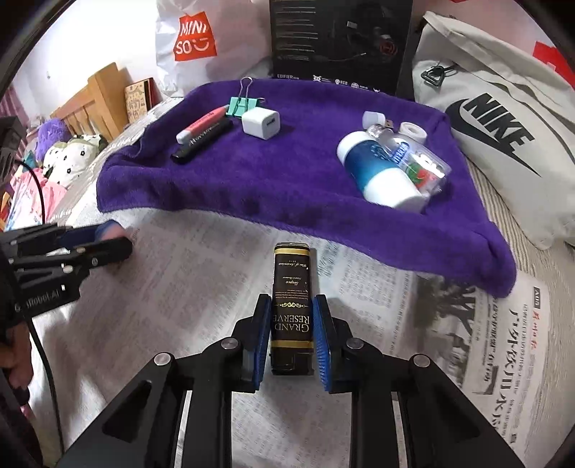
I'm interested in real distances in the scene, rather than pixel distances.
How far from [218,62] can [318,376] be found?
40.6 centimetres

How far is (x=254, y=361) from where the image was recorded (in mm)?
71

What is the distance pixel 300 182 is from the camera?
0.562 ft

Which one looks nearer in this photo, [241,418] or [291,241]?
[241,418]

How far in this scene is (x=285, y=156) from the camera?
0.190m

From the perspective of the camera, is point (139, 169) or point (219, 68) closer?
point (139, 169)

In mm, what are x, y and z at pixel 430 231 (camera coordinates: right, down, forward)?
(81, -8, 111)

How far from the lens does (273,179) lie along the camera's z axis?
174mm

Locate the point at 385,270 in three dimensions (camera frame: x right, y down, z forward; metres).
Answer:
(0.061, 0.017, 0.136)

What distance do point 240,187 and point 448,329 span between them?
0.165 m

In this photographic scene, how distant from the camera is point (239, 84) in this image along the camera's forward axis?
0.797ft

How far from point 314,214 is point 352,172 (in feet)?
0.178

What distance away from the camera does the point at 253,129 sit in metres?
0.198

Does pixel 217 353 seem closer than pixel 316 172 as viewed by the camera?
Yes

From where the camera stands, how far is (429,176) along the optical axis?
14.1 cm

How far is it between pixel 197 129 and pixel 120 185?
109 millimetres

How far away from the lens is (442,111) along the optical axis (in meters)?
0.200
